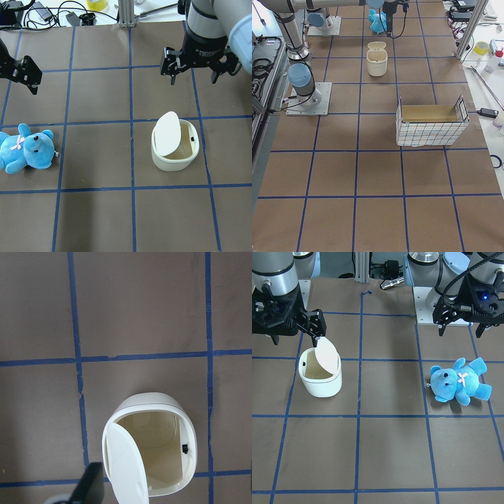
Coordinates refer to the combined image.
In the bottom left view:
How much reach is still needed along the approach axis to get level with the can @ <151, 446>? 0.296 metres
